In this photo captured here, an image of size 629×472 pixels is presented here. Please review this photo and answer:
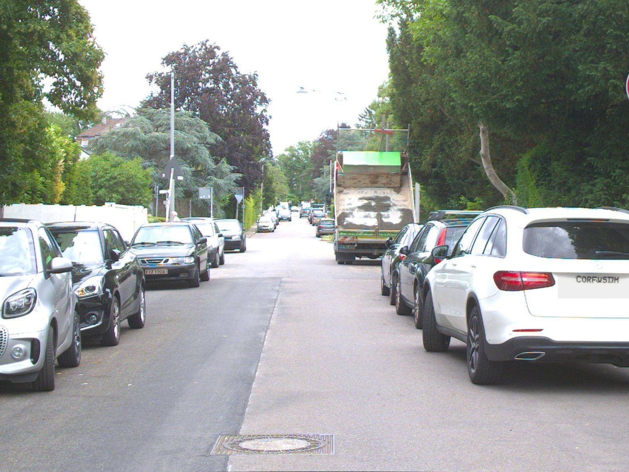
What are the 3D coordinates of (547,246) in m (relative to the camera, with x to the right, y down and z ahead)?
(2.02, 0.09, 11.68)

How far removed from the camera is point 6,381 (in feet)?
38.1

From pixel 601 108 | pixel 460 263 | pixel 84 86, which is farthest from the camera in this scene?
pixel 601 108

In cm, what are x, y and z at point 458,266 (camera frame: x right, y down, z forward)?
(152, 32, 1418)

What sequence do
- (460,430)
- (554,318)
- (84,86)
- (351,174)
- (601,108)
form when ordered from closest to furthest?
(460,430) < (554,318) < (84,86) < (601,108) < (351,174)

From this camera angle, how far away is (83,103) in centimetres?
1944

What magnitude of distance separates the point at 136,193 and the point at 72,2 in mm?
36243

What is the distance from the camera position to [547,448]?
9035 mm

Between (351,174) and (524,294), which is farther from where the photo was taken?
(351,174)

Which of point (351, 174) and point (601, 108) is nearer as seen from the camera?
point (601, 108)

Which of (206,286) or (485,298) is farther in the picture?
(206,286)

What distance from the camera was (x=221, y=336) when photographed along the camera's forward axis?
56.2 feet

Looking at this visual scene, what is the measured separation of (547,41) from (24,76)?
10.3 metres

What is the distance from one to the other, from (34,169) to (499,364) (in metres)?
15.1

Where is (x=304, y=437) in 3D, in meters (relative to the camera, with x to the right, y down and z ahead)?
(-0.07, 1.35, 9.12)

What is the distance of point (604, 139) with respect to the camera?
26.8 m

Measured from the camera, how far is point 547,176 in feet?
97.6

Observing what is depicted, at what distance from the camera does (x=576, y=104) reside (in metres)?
27.7

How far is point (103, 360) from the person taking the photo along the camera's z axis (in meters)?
14.8

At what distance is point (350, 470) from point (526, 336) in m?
3.81

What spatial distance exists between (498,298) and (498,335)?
327 millimetres

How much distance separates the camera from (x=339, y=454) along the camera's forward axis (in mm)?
8527

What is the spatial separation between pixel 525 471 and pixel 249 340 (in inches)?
337
